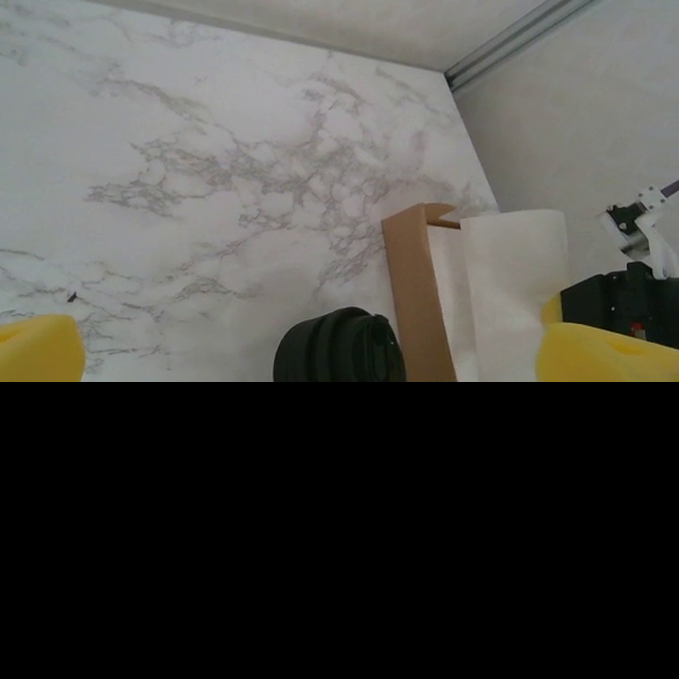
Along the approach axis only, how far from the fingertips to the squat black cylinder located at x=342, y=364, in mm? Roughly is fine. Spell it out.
one hundred forty-three millimetres
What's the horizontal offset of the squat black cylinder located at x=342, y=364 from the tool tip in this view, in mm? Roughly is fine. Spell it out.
twenty-one millimetres to the right
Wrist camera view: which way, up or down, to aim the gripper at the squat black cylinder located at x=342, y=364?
down
